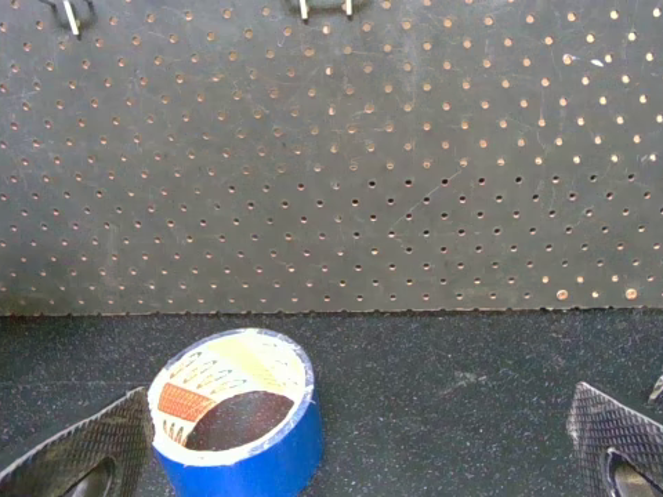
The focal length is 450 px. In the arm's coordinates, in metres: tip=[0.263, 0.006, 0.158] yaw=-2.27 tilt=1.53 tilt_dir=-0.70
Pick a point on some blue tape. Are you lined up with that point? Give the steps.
Blue tape: pixel (272, 474)
Where the gripper would land if lowered vertically: below the picture
Offset right in the picture ≈ -0.049 m
Offset up in the picture ≈ 0.061 m
Picture right, in the arm's axes = (cos(yaw), sin(yaw)) = (cos(-2.27), sin(-2.27)) = (-0.644, -0.765)
Picture up, in the arm's axes = (-sin(yaw), cos(yaw)) = (0.765, -0.644)
Move = offset right · picture right + offset up · picture up = -0.049 · (-0.644, -0.765) + 0.061 · (0.765, -0.644) = (0.078, -0.002) m
New position = tip + move = (0.263, 0.006) + (0.078, -0.002) = (0.341, 0.004) m
Length of the move = √(0.078² + (-0.002)²) = 0.078 m
Lined up (within 0.02 m)? 0.078 ≥ 0.02, so no
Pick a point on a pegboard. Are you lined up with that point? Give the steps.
Pegboard: pixel (423, 153)
Where the gripper would land if lowered vertically: below the picture
Offset right in the picture ≈ 0.038 m
Offset up in the picture ≈ 0.234 m
Picture right, in the arm's axes = (cos(yaw), sin(yaw)) = (cos(-2.27), sin(-2.27)) = (-0.644, -0.765)
Picture up, in the arm's axes = (-sin(yaw), cos(yaw)) = (0.765, -0.644)
Move = offset right · picture right + offset up · picture up = 0.038 · (-0.644, -0.765) + 0.234 · (0.765, -0.644) = (0.155, -0.180) m
New position = tip + move = (0.263, 0.006) + (0.155, -0.180) = (0.418, -0.174) m
Length of the move = √(0.155² + (-0.180)²) = 0.238 m
Lined up (within 0.02 m)? 0.238 ≥ 0.02, so no
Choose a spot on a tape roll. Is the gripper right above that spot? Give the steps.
Tape roll: pixel (232, 394)
Where the gripper would land if lowered vertically: below the picture
Offset right in the picture ≈ -0.093 m
Offset up in the picture ≈ 0.135 m
Picture right, in the arm's axes = (cos(yaw), sin(yaw)) = (cos(-2.27), sin(-2.27)) = (-0.644, -0.765)
Picture up, in the arm's axes = (-sin(yaw), cos(yaw)) = (0.765, -0.644)
Move = offset right · picture right + offset up · picture up = -0.093 · (-0.644, -0.765) + 0.135 · (0.765, -0.644) = (0.163, -0.016) m
New position = tip + move = (0.263, 0.006) + (0.163, -0.016) = (0.426, -0.010) m
Length of the move = √(0.163² + (-0.016)²) = 0.164 m
Lined up (within 0.02 m)? 0.164 ≥ 0.02, so no
